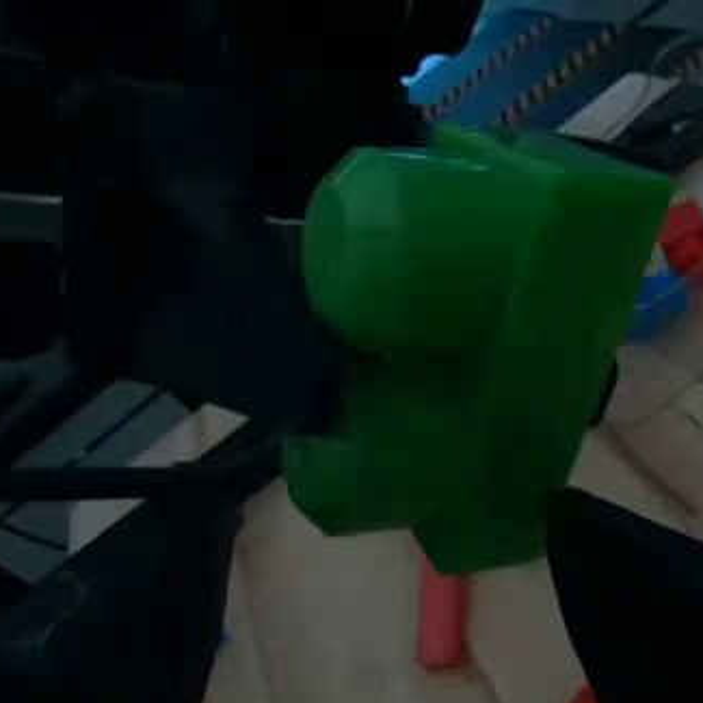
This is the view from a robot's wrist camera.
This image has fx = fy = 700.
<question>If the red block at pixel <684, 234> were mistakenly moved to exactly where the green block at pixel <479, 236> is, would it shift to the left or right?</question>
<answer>Left.</answer>
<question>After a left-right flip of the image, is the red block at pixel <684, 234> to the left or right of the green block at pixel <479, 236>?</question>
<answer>Left.</answer>
